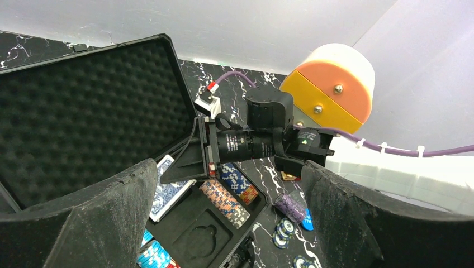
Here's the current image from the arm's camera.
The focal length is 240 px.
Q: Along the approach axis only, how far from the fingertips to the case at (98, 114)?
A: 7.6 inches
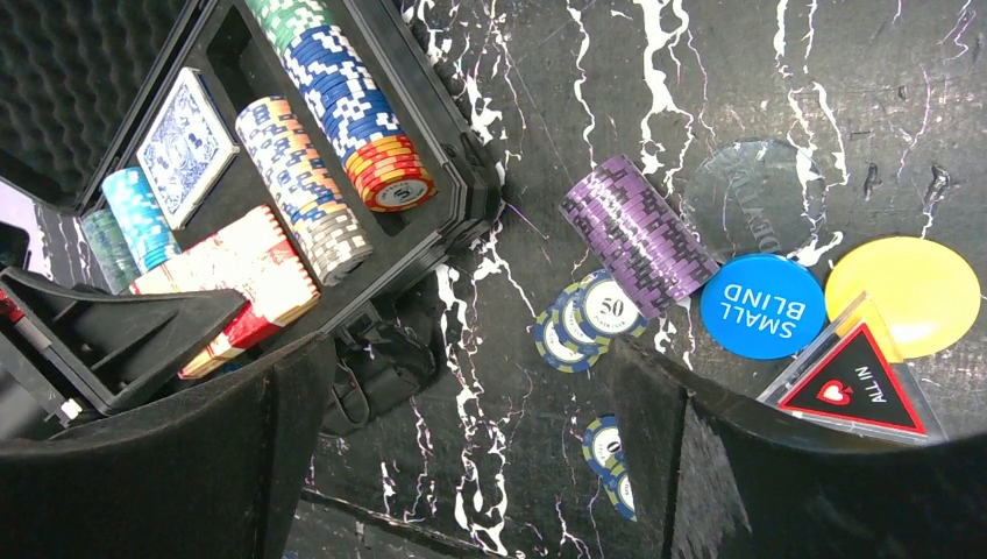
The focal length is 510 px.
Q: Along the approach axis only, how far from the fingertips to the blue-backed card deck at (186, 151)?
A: 7.7 inches
